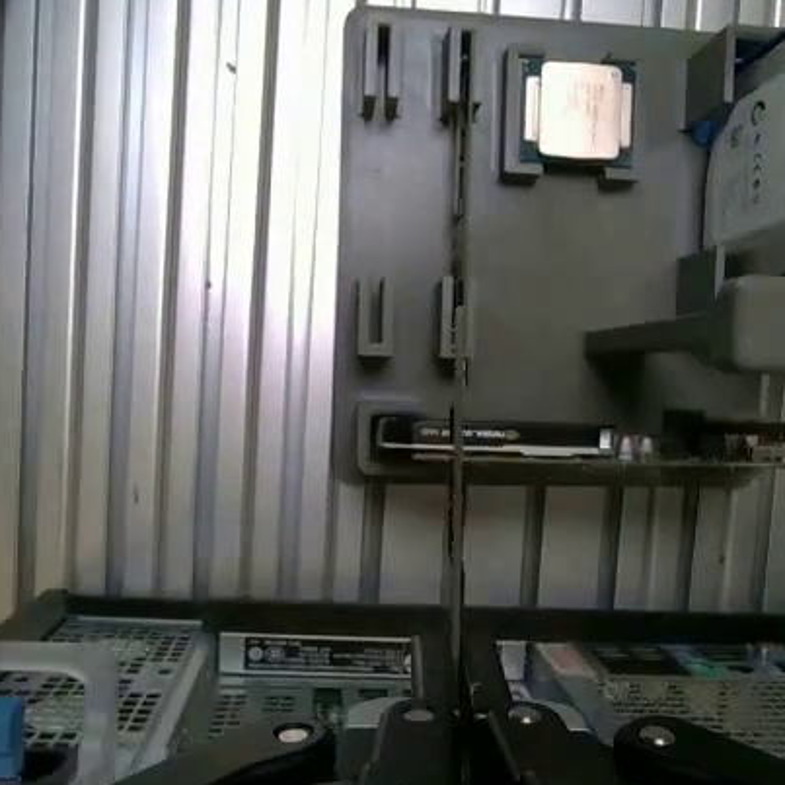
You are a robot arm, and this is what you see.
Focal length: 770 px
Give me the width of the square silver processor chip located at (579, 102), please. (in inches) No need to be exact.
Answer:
2
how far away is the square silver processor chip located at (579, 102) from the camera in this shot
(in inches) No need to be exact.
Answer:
13
